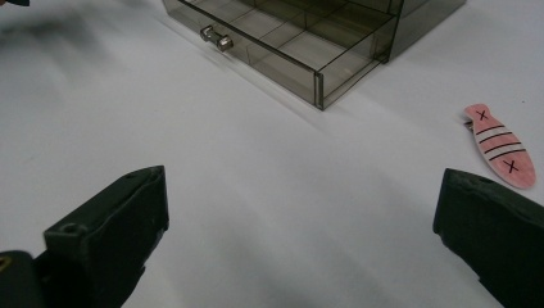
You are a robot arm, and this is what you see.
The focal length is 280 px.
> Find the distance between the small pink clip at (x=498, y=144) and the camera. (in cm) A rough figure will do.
The depth is 16 centimetres.
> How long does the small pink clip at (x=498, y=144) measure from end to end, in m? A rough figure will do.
Somewhere around 0.06 metres.
